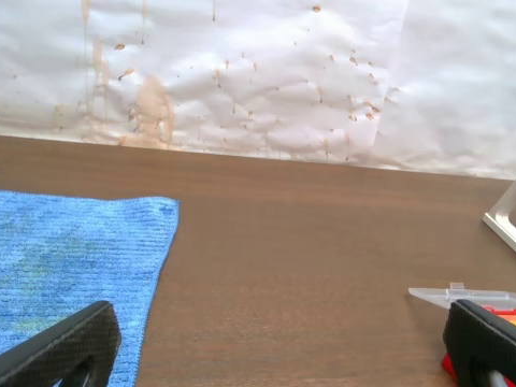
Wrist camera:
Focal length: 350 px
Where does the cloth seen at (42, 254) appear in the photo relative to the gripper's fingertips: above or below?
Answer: above
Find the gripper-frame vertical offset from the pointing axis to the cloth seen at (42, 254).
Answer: down by 13.1 centimeters
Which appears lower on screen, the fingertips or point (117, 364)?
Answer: point (117, 364)
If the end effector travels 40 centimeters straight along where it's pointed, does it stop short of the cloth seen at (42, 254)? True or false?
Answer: false
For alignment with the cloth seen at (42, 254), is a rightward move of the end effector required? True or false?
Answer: false
